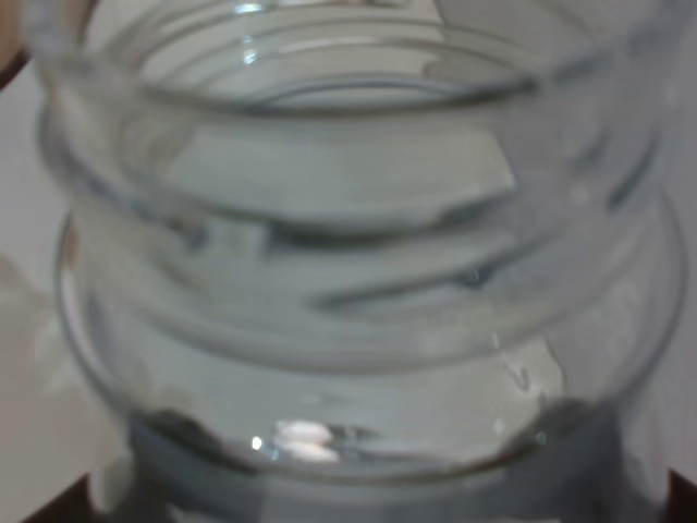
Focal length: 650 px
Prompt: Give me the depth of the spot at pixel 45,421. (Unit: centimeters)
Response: 19.9

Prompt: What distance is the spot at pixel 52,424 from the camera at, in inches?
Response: 7.9

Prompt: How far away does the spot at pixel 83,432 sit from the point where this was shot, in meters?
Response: 0.205

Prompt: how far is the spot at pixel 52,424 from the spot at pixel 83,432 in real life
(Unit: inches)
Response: 0.4

